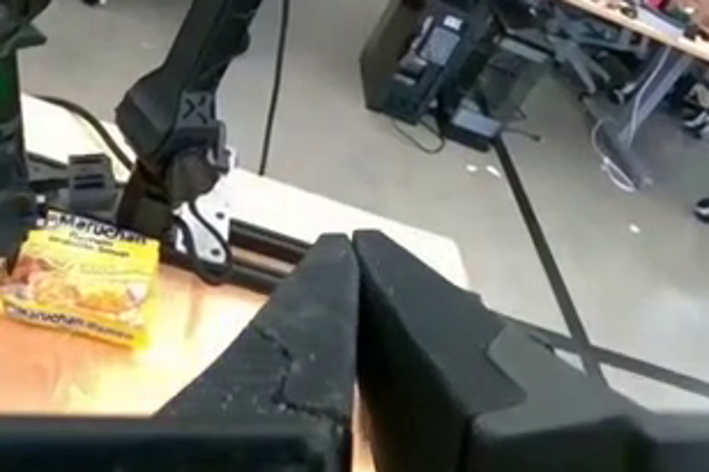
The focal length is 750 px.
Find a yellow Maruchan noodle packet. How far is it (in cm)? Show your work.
Location: (77, 286)
Opposite edges: (20, 262), (150, 292)
Size in the image = √((150 - 20)² + (292 - 262)²) = 133 px
Real size ≈ 10.9 cm
Distance from the camera = focal length · real size / size in the image = 750 · 10.9 / 133 = 61.5 cm
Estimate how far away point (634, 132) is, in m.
3.72
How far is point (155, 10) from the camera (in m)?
2.97
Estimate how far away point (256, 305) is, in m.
0.71
